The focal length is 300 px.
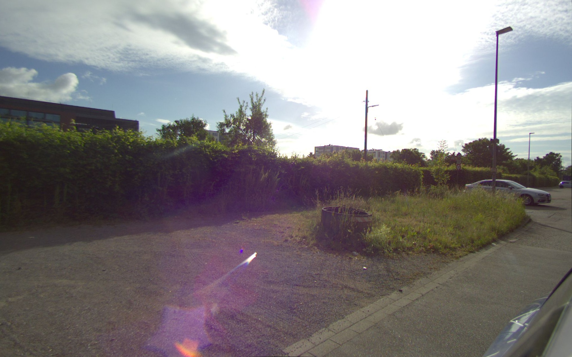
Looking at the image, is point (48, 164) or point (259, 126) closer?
point (48, 164)

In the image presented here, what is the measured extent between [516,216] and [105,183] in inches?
475

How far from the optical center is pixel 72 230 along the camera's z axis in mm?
5947

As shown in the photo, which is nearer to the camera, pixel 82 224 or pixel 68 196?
pixel 82 224

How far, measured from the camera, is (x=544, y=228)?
8963 mm

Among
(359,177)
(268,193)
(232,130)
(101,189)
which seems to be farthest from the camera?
(232,130)

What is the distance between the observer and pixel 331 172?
13773 mm

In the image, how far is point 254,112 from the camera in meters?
16.8

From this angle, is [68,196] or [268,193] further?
[268,193]

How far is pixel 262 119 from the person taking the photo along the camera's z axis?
645 inches

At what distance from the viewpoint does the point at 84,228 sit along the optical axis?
6.18 meters

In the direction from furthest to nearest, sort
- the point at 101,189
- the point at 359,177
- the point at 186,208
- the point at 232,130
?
the point at 232,130, the point at 359,177, the point at 186,208, the point at 101,189

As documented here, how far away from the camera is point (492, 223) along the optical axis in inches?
324

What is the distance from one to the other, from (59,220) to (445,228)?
9.41 metres

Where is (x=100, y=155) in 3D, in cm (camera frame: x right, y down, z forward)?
(-468, -49, 761)

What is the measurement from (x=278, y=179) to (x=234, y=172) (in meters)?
1.76

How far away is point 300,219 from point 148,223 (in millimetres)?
3764

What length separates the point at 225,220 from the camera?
300 inches

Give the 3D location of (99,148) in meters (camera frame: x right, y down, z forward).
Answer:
(-4.74, -0.65, 7.67)

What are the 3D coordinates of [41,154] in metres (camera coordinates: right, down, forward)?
(-5.68, -0.47, 6.98)

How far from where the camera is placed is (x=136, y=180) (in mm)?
8161

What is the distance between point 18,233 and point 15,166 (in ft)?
6.54

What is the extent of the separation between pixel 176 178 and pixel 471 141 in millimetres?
70718
